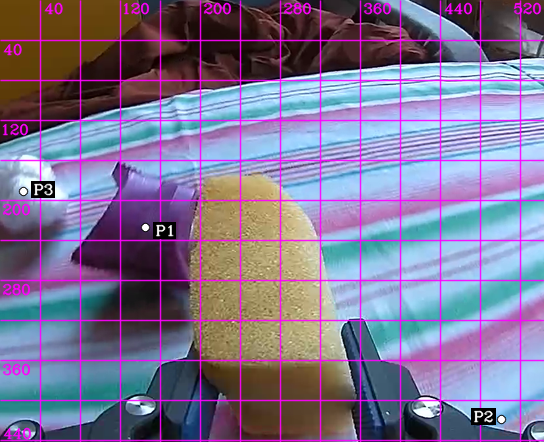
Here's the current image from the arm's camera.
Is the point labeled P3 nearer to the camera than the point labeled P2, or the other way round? The point labeled P2.
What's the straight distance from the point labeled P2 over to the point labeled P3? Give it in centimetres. Approx. 24.3 cm.
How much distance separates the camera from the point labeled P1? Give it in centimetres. Approx. 16.1 cm.
